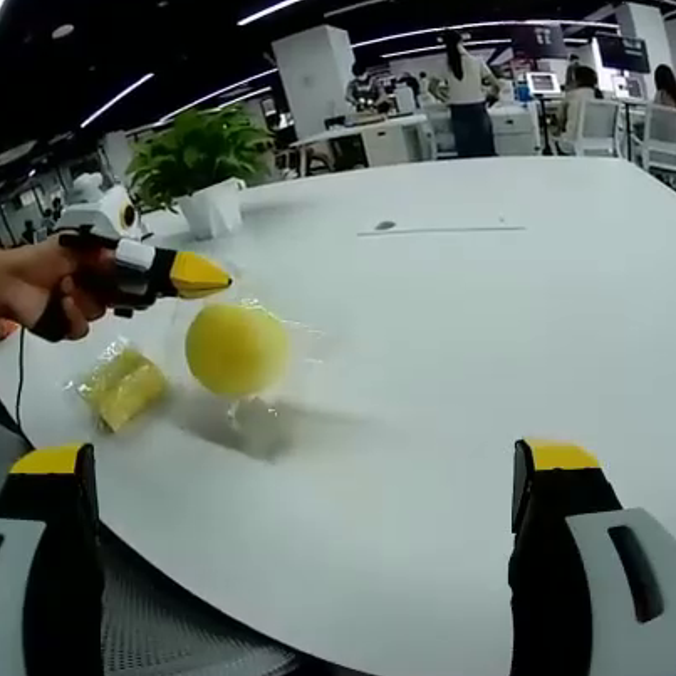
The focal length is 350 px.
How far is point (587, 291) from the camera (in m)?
0.305
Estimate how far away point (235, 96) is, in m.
5.589
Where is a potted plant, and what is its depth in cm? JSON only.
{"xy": [195, 165], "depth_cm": 72.6}
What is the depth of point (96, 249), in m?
0.268
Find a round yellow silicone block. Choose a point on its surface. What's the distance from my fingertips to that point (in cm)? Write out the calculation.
Where the fingertips would meet: at (333, 435), depth ≈ 12.8 cm
Round yellow silicone block: at (237, 344), depth ≈ 26.8 cm
Forward = object depth - fingertip depth = 26.8 - 12.8 = 14.0 cm
Right of the fingertips ≈ -6.3 cm
Down from the fingertips ≈ -1.4 cm
Straight-line distance = √(forward² + right² + down²) = √(14.0² + (-6.3)² + (-1.4)²) = 15.4 cm
